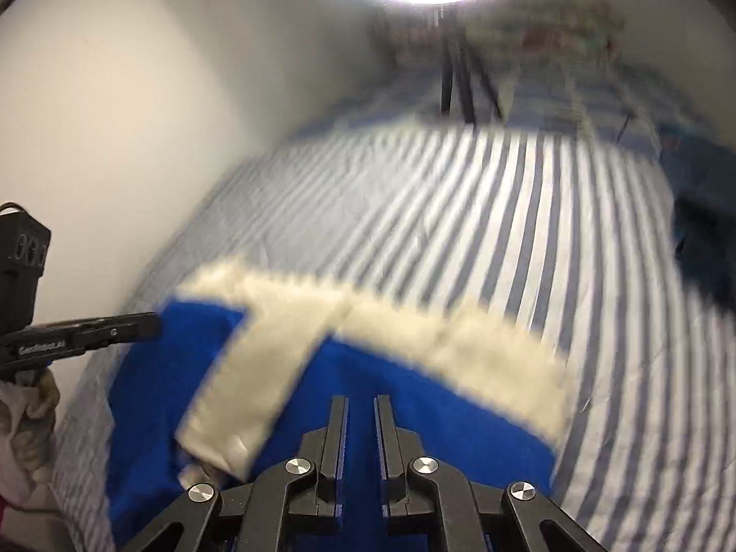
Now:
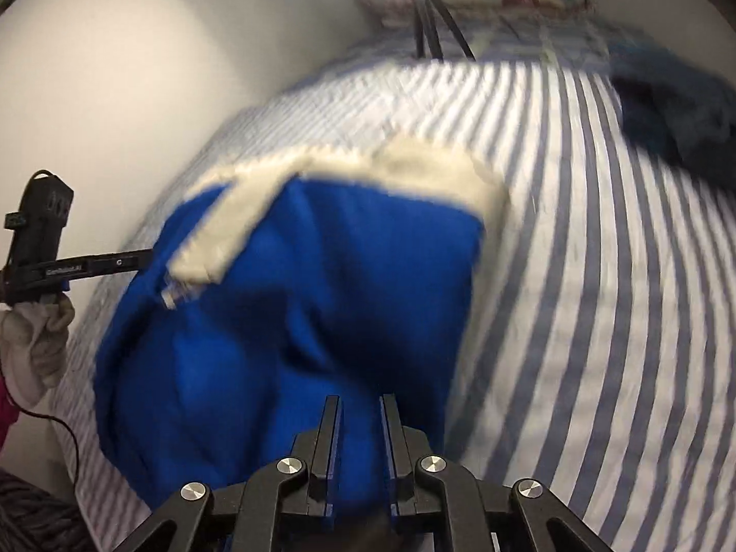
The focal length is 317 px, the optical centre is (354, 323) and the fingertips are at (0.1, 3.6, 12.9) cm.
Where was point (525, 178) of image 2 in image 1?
[581, 338]
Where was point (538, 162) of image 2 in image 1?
[594, 311]
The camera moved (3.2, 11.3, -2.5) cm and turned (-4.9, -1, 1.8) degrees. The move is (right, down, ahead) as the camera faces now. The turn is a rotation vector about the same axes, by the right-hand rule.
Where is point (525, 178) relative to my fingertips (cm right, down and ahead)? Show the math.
Match in image 1: (581, 338)
Lens distortion: too large to triangulate
Depth by eye ≈ 21.5 cm
Right of the camera ≈ 14.1 cm
Down from the camera ≈ -12.0 cm
Offset = (right, down, depth) - fingertips = (14.1, -12.0, 21.5) - (0.1, 3.6, 12.9) = (14.0, -15.6, 8.6) cm
If I closed now, would that point be between the fingertips? no
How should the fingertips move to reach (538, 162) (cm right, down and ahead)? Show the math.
Match in image 1: (594, 311)
Lens distortion: too large to triangulate
Depth by eye ≈ 22.0 cm
Right of the camera ≈ 16.3 cm
Down from the camera ≈ -14.3 cm
Offset = (right, down, depth) - fingertips = (16.3, -14.3, 22.0) - (0.1, 3.6, 12.9) = (16.2, -17.9, 9.1) cm
If I closed now, would that point be between the fingertips? no
